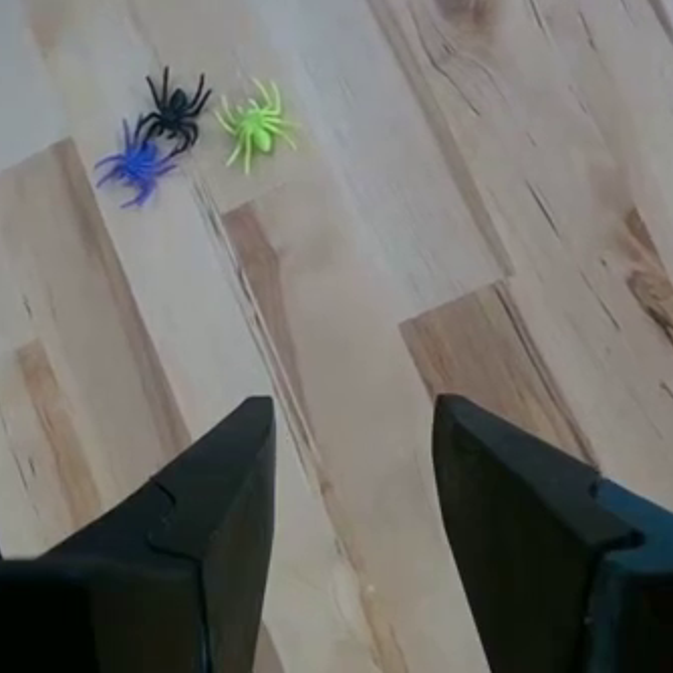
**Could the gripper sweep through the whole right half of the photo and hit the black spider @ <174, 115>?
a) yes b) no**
b

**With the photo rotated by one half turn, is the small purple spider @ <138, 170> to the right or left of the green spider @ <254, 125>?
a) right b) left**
a

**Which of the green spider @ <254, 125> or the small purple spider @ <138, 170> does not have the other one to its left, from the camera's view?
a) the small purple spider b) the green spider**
a

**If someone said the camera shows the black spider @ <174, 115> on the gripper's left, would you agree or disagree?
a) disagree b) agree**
b

